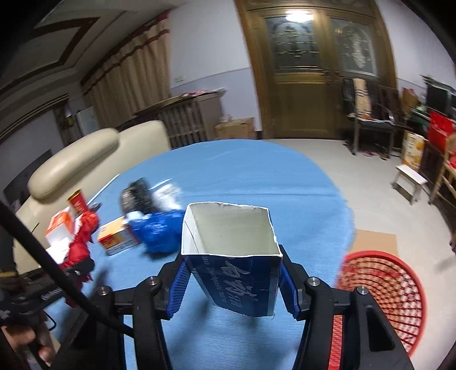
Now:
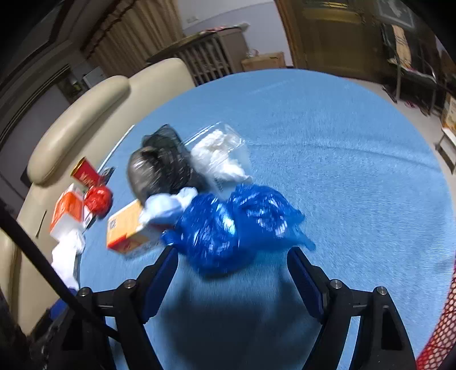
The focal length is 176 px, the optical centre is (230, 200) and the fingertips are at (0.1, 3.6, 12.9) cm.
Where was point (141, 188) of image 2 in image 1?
[125, 207]
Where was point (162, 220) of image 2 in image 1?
[134, 223]
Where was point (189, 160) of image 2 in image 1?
[151, 199]
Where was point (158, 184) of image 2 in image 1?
[134, 207]
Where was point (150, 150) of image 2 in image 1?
[133, 189]
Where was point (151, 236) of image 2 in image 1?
[126, 237]
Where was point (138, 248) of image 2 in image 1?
[116, 245]
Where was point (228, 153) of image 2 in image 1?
[173, 197]
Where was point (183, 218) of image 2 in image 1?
[144, 223]
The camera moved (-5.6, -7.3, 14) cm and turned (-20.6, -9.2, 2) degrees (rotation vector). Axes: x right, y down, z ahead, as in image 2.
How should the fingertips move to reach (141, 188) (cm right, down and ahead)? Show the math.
Same point in image 1: (125, 207)
Lens distortion: too large to triangulate
Depth ≈ 13.9 cm
Right of the camera ≈ -7.8 cm
Down from the camera ≈ -1.0 cm
From the fingertips = (right, down, depth) − fingertips = (-7.8, -1.0, 13.9) − (0.1, 3.6, 12.9) = (-7.9, -4.6, 1.0) cm
Between the fingers? no
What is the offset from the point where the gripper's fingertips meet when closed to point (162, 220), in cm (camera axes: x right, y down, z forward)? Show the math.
Same point in image 1: (134, 223)
Lens distortion: too large to triangulate
Depth ≈ 13.9 cm
Right of the camera ≈ -5.7 cm
Down from the camera ≈ 1.7 cm
From the fingertips = (right, down, depth) − fingertips = (-5.7, 1.7, 13.9) − (0.1, 3.6, 12.9) = (-5.8, -1.9, 1.0) cm
Between the fingers? no
